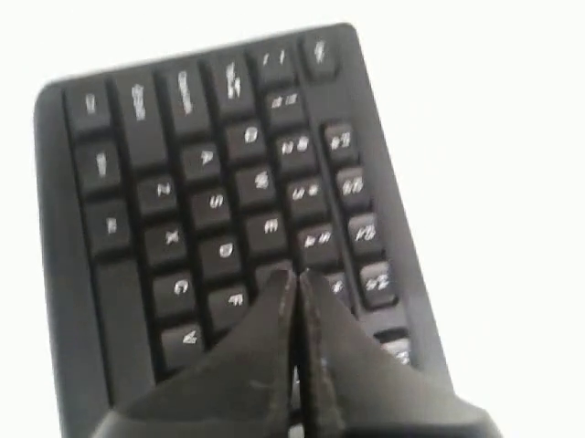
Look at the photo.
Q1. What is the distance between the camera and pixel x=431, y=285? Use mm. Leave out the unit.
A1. 188

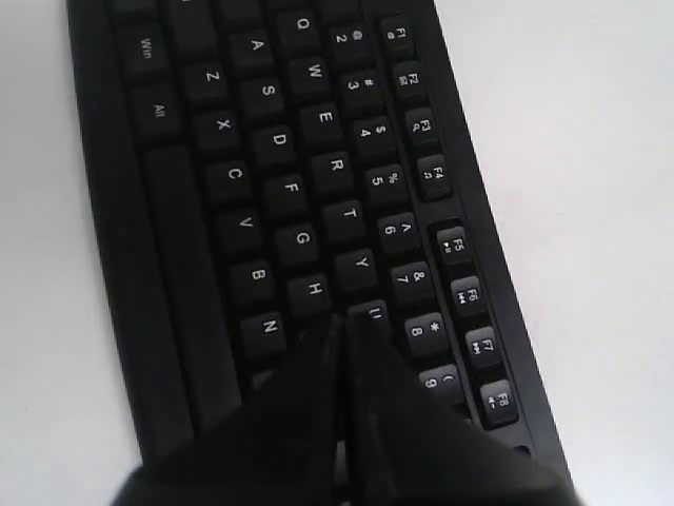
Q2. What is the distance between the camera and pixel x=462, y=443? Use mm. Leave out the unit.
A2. 64

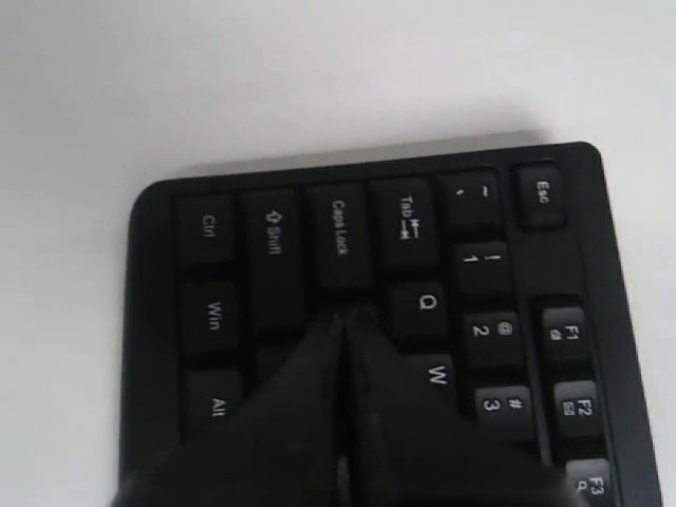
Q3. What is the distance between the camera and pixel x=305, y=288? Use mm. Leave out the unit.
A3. 141

